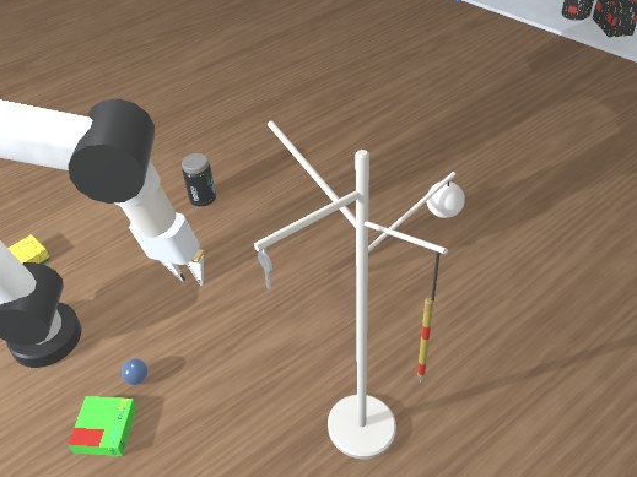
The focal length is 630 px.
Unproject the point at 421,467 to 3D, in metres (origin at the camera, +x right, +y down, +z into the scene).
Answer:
(0.144, 0.325, 0.923)

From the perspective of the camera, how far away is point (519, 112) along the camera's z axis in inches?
60.59

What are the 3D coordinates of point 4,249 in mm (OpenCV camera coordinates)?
(-496, 18, 954)

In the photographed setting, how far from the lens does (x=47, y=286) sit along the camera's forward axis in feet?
3.364

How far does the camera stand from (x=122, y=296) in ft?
3.846

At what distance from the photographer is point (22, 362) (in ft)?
3.452

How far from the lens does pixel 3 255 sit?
0.946 m

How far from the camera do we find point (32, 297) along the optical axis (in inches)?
39.05

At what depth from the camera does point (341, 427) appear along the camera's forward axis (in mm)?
955

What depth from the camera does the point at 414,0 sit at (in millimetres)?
2012

